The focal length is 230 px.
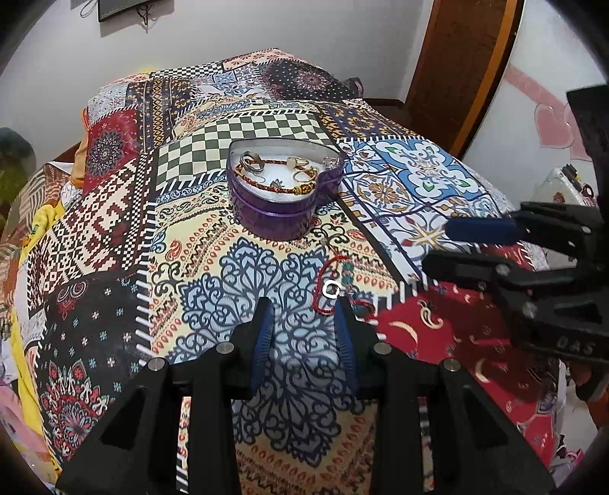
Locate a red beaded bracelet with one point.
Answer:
[335, 284]

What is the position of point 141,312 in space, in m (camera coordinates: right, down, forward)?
(-0.111, 0.045, 0.125)

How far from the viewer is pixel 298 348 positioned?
117 mm

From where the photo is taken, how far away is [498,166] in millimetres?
805

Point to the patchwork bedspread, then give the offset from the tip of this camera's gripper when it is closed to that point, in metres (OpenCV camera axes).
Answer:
(114, 229), offset (-0.182, -0.051, 0.038)

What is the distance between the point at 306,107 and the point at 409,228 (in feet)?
0.776

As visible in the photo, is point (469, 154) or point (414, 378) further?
point (469, 154)

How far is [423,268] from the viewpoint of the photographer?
121 millimetres

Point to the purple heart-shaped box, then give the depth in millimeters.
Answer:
(284,190), 157 millimeters

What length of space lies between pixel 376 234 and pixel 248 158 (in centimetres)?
12.0

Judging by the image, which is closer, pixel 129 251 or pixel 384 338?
pixel 384 338

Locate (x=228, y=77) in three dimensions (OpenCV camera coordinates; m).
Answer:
(-0.233, -0.507, 0.546)

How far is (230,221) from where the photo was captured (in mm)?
172

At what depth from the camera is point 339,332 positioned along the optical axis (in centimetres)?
10.1

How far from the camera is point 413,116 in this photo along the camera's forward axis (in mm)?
1725

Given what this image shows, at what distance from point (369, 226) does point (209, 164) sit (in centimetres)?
16.8

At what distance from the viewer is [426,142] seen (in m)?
0.300

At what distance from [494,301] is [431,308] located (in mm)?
51

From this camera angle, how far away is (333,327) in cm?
12.8
